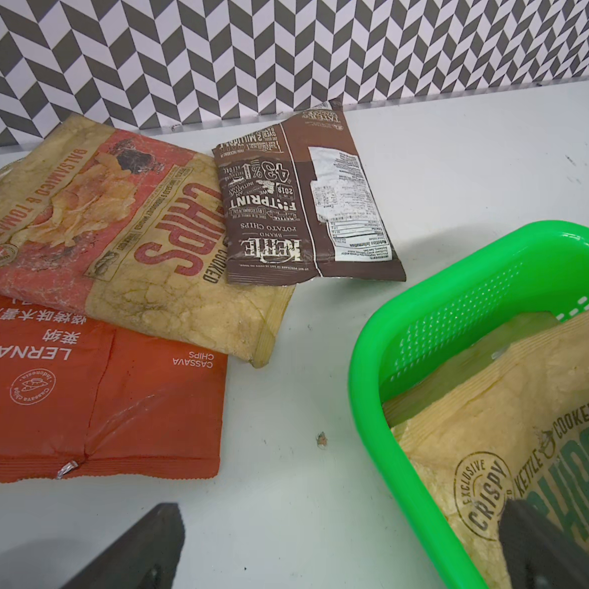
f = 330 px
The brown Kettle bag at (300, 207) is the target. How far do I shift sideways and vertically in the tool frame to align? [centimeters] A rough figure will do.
left: 2 cm and up: 3 cm
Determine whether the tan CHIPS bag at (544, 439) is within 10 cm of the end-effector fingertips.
nope
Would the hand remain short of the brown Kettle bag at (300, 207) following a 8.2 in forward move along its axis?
yep
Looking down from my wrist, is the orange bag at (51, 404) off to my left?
yep
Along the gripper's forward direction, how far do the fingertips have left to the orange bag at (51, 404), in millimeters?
115 mm
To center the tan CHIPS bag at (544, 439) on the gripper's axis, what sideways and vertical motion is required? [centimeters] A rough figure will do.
right: 15 cm and down: 8 cm
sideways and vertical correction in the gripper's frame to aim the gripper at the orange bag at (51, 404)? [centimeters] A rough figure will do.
left: 18 cm and down: 6 cm
